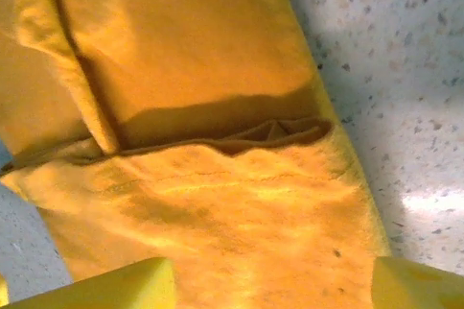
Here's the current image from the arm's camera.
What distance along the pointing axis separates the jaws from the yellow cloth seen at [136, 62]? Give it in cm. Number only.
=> 6.3
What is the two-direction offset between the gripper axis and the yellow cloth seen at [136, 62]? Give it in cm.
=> left: 4.8, up: 3.7
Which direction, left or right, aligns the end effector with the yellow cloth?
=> left
